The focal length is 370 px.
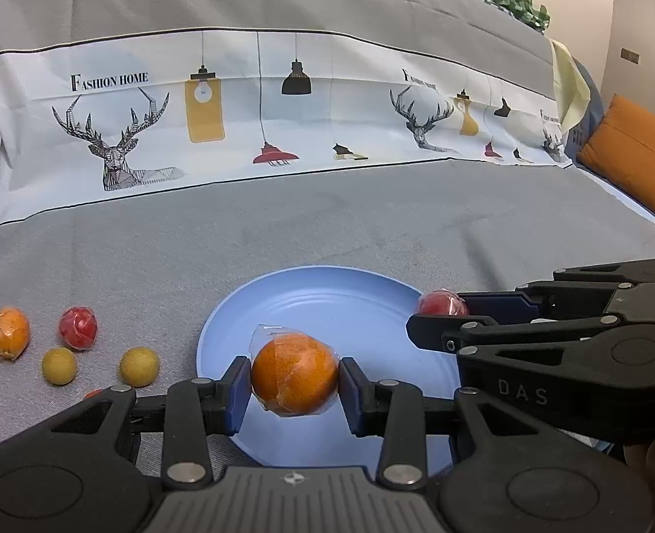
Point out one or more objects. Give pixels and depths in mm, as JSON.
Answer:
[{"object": "blue plate", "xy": [307, 293], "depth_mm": 316}]

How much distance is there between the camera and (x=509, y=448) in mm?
64

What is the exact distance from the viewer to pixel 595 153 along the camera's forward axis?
1.158 m

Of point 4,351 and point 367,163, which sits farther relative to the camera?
point 367,163

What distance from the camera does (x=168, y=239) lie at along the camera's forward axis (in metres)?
0.367

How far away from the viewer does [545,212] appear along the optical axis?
0.614 metres

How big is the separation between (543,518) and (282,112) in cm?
67.2

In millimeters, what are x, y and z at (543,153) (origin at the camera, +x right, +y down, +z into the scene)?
(719, -373, 1027)

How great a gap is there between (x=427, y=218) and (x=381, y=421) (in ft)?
1.413

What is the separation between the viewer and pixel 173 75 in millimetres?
509

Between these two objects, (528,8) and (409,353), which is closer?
(409,353)

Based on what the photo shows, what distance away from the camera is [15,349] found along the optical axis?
19.6cm

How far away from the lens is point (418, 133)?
2.567 ft

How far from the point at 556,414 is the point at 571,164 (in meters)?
1.351

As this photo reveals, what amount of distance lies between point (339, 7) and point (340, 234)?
19.32 inches

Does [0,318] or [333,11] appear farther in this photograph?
[333,11]

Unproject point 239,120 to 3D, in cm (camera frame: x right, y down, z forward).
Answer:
(-14.8, -25.4, 59.2)

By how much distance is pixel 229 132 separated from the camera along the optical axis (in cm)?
58.9
